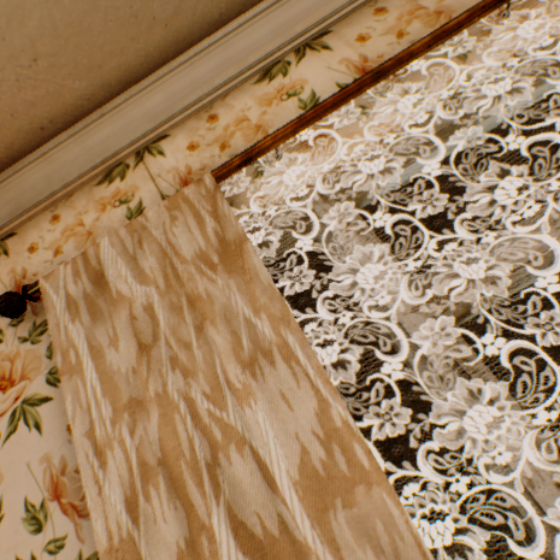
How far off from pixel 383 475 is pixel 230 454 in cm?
37

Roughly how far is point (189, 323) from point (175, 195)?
1.59 feet

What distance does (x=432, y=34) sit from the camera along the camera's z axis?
1.36m

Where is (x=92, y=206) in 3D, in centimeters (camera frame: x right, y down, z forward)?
(-81, -31, 159)

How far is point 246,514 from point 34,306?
1.13 meters

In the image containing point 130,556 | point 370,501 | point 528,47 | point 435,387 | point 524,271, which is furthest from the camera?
point 528,47

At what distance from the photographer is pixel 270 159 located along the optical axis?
1461mm

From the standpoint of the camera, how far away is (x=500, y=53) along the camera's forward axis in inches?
55.6

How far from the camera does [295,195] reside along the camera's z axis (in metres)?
1.39

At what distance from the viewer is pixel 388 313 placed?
122 cm

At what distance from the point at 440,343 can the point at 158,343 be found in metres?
0.81

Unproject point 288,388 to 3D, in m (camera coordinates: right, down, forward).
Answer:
(0.02, 0.28, 0.99)

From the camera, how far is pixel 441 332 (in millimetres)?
1134

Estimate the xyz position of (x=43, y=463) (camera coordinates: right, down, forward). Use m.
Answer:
(-0.76, 0.59, 1.17)

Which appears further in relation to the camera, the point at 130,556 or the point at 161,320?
the point at 161,320

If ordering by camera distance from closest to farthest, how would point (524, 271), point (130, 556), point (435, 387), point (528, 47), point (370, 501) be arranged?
point (370, 501) → point (130, 556) → point (435, 387) → point (524, 271) → point (528, 47)

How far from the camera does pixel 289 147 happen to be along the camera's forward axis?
1462 mm

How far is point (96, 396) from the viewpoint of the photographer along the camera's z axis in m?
1.11

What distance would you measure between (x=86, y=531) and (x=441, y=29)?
6.37 ft

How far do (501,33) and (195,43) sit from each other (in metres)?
1.18

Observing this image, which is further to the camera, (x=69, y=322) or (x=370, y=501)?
(x=69, y=322)

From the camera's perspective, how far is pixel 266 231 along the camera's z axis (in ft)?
4.60
